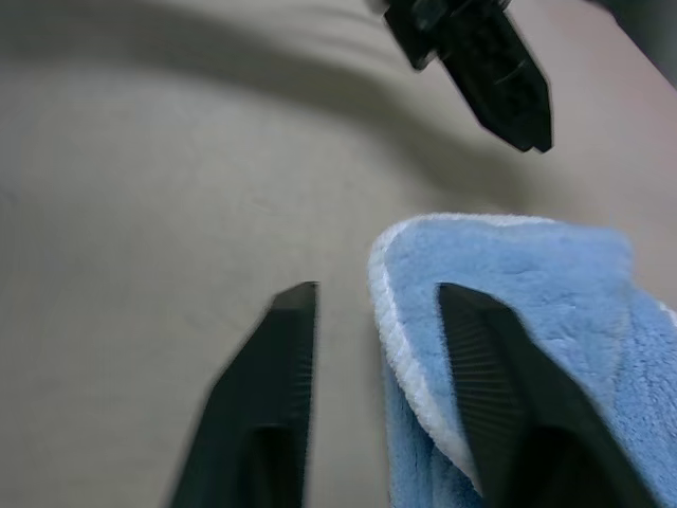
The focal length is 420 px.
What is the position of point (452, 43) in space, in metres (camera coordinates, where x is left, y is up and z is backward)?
(-0.056, 0.098, -0.194)

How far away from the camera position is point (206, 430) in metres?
0.061

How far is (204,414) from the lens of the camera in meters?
0.063

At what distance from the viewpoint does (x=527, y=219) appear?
0.167 m

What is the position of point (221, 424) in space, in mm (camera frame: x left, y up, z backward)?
(16, -25, -61)

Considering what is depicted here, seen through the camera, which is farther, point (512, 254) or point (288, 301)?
point (512, 254)

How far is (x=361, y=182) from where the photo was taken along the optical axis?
23.7 cm

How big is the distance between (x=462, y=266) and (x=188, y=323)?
0.104 metres

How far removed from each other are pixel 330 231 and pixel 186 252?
0.071 metres

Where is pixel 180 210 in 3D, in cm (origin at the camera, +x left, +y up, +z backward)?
(6.9, 2.0, -18.9)

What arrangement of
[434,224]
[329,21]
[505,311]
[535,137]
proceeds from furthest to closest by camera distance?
[329,21] → [535,137] → [434,224] → [505,311]

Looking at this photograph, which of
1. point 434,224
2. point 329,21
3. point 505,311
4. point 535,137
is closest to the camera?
point 505,311

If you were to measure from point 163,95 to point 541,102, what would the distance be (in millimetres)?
192

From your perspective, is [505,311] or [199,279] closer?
[505,311]

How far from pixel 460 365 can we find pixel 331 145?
184 millimetres

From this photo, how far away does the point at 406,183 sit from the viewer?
248 millimetres

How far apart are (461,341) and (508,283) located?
6.1 centimetres

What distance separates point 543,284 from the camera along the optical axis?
0.137 meters

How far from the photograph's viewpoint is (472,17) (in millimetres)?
187

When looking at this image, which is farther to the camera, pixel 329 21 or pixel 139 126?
pixel 329 21

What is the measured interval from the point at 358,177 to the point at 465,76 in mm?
76

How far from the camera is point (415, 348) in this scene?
0.394 ft

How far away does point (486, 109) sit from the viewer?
0.198m
